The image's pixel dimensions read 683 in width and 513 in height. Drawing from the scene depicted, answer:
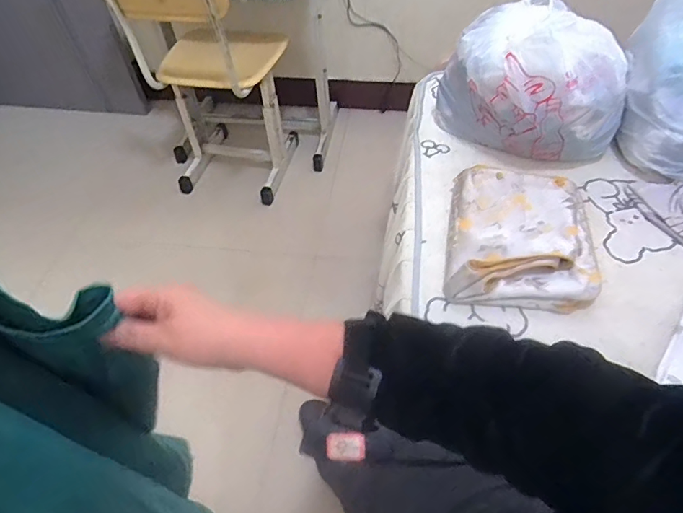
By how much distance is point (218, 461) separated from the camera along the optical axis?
3.363 feet

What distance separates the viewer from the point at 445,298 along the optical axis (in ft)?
2.44

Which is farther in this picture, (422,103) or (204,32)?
(204,32)

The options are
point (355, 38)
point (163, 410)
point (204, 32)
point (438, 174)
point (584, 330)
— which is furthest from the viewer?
point (355, 38)

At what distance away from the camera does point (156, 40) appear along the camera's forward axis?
1.58m

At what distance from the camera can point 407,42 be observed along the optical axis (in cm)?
164.1

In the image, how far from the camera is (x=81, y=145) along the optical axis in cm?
166.0

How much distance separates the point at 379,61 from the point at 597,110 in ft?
3.83

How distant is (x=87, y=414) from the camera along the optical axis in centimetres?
41.1

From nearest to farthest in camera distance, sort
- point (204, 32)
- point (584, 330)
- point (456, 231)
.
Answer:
point (584, 330), point (456, 231), point (204, 32)

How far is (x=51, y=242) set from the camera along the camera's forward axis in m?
1.45

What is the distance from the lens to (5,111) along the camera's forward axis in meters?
1.58

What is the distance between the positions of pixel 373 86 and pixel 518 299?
1.34 metres

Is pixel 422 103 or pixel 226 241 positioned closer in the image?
pixel 422 103

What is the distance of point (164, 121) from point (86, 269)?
66.1 centimetres

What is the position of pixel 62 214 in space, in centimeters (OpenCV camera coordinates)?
(-88.6, -13.4, 152.3)

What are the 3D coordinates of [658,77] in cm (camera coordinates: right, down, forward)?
(56.5, -31.8, 80.2)

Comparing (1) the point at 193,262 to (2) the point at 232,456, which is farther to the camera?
(1) the point at 193,262

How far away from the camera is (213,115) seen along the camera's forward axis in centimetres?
191.1

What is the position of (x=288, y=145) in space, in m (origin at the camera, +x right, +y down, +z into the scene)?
(-0.192, -0.403, 1.695)

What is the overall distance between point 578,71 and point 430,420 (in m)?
0.69

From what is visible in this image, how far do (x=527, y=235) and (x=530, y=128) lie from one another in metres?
0.22

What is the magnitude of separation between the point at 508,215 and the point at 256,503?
79.3 centimetres
